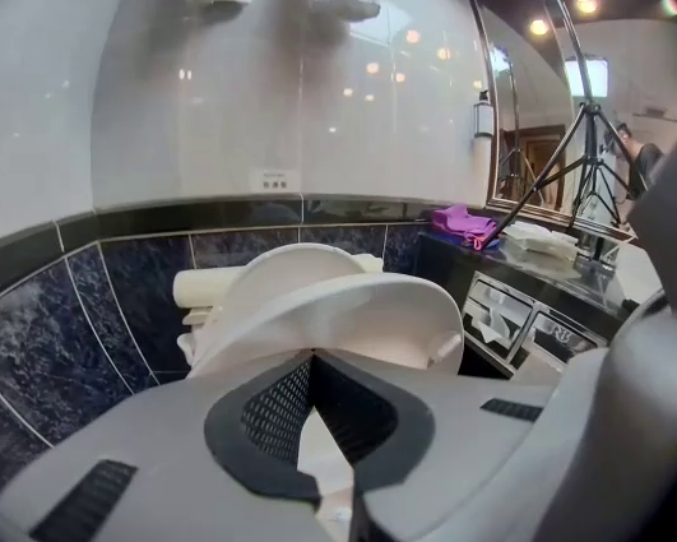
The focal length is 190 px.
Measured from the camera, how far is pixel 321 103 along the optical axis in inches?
12.23

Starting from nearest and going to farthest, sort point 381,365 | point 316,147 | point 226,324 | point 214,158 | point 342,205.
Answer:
1. point 381,365
2. point 226,324
3. point 214,158
4. point 316,147
5. point 342,205

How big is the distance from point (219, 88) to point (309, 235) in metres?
0.356

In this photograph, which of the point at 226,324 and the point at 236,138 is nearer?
the point at 226,324

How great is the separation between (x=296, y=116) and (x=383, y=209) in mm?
291

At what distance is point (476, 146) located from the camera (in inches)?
20.36

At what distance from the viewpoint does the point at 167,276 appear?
323 millimetres

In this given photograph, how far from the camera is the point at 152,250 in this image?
29.0 cm

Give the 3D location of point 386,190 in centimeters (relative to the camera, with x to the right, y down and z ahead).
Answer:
(12.4, -19.7, 45.1)

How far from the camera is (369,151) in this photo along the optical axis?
0.392m

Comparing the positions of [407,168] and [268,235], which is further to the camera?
[407,168]

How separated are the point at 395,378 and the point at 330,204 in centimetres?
38.1

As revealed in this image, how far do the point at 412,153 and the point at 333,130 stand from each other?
0.224 m

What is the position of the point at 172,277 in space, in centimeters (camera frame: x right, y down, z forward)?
(-35.5, 2.2, 32.9)

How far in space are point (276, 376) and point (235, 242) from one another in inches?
13.82

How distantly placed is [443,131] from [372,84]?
9.93 inches

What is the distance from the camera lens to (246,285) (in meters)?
0.210

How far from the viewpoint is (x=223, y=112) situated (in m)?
0.248

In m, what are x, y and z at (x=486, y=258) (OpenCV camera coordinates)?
(0.328, -0.022, 0.382)

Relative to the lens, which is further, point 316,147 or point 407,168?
point 407,168

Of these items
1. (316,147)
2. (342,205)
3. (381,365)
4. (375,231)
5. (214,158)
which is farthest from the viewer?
(375,231)

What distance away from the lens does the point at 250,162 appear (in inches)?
12.16

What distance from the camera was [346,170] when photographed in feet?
1.280
